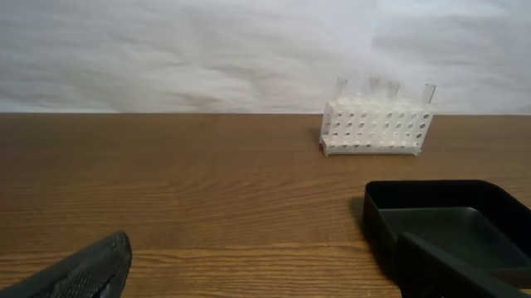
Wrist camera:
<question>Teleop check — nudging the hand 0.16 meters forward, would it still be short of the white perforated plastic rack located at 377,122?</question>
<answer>yes</answer>
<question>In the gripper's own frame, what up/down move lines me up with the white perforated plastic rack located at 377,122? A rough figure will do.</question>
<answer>8 centimeters down</answer>
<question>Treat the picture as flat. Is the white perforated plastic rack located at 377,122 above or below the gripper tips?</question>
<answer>above</answer>
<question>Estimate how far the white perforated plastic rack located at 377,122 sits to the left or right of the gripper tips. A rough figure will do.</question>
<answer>18 centimeters right</answer>
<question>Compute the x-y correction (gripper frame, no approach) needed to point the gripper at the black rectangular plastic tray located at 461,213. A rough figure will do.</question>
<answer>27 centimeters right and 16 centimeters down</answer>
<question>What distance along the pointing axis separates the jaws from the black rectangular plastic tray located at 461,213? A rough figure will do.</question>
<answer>22 centimeters</answer>
